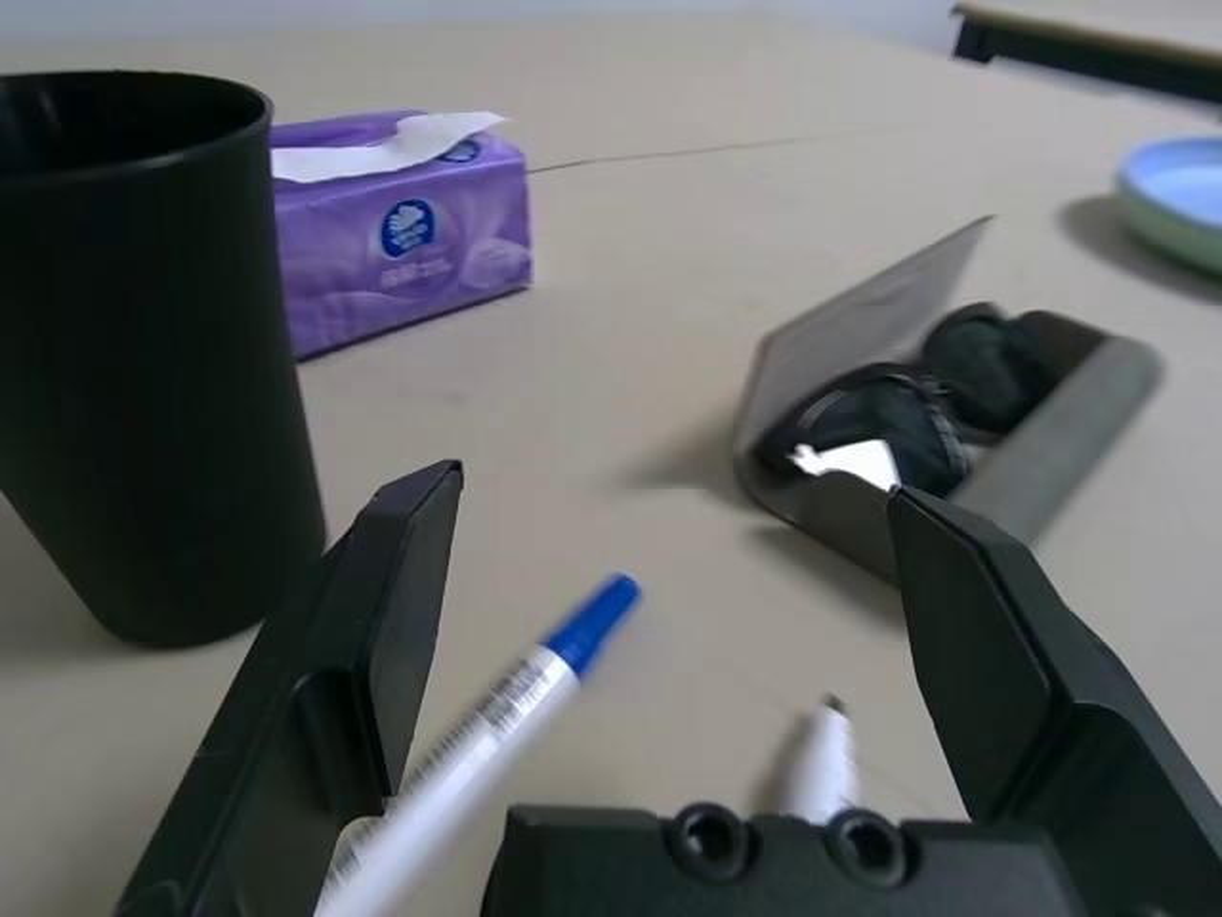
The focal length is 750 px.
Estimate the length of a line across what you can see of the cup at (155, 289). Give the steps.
Physical span ≈ 13.4 cm
Edge pixels: (149, 74), (166, 645)
Span in the image = sqrt((166 - 149)^2 + (645 - 74)^2) = 571 px
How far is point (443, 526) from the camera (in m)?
0.117
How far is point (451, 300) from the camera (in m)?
0.324
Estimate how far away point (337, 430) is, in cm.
26.6
